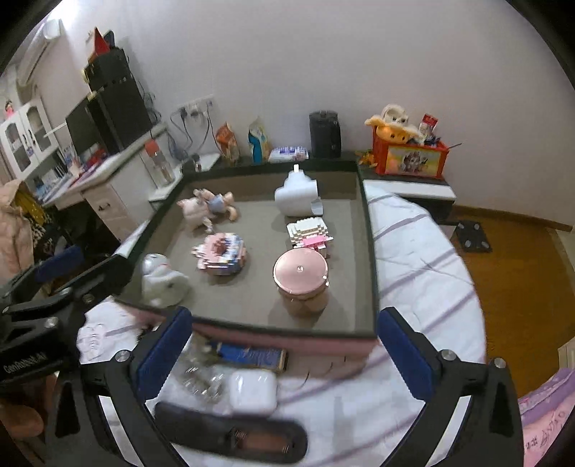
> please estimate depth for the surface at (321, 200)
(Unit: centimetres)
30.9
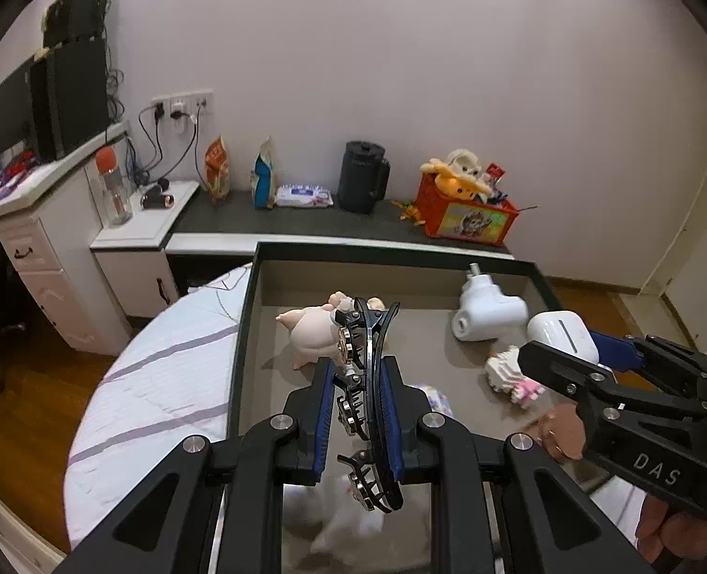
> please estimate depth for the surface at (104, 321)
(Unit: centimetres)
73.5
